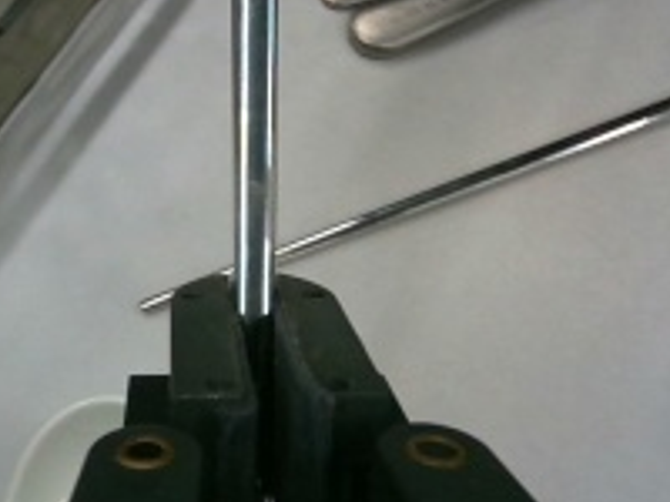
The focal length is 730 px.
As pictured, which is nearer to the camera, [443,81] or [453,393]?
[453,393]

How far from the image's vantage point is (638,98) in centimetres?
22.9

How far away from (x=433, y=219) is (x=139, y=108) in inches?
3.49

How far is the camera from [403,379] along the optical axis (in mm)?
188

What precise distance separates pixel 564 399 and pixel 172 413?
0.452ft

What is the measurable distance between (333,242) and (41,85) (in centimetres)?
9.7

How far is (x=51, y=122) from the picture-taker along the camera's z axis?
0.201 meters

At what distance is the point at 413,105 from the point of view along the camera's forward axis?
0.219 m

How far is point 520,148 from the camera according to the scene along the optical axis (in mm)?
218

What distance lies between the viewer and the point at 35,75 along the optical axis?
0.201 meters

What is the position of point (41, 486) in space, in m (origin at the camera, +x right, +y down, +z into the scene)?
(-0.067, 0.055, 0.157)

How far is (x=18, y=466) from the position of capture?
0.498 ft

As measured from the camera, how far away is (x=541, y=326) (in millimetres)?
198

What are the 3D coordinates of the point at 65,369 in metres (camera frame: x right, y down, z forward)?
(-0.068, 0.030, 0.175)

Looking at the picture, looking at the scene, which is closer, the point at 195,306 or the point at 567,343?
the point at 195,306

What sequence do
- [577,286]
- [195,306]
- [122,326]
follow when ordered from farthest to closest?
[577,286]
[122,326]
[195,306]

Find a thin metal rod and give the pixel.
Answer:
[249,98]

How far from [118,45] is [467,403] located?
14.2 centimetres
